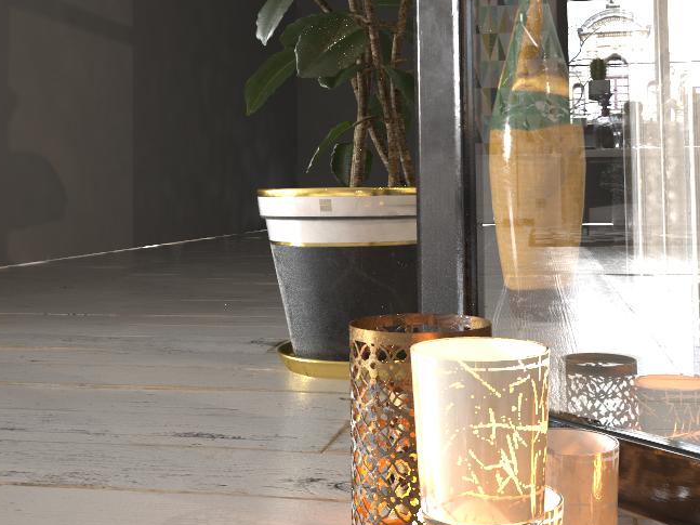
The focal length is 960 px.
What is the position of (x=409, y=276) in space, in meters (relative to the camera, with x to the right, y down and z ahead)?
(0.09, 0.02, 1.50)

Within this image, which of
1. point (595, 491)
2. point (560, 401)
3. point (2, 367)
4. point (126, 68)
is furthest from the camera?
point (126, 68)

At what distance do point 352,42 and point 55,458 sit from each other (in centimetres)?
75

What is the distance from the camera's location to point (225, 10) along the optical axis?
6.43 m

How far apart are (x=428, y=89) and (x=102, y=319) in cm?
142

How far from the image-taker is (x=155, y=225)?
540cm

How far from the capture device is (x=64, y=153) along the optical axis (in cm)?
439

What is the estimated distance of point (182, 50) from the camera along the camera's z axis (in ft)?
18.7

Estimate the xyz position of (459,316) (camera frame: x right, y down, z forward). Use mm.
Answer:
(89, 43, 789)

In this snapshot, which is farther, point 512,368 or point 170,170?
point 170,170

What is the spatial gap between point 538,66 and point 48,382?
97 centimetres

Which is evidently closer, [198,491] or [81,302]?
[198,491]

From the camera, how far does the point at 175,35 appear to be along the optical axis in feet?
18.4

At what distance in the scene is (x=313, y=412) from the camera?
1.30 m

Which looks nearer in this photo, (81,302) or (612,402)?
(612,402)

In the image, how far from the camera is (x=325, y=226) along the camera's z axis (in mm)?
1472

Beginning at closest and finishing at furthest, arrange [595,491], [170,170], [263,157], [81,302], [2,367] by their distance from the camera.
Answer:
[595,491] < [2,367] < [81,302] < [170,170] < [263,157]

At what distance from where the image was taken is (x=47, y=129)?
4.24m

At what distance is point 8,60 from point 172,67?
1.72m

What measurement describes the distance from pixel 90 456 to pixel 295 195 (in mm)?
532

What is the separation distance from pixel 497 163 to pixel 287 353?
759 mm

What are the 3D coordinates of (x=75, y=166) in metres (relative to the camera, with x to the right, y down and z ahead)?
(-1.29, -0.45, 4.50)

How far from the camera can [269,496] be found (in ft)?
3.12
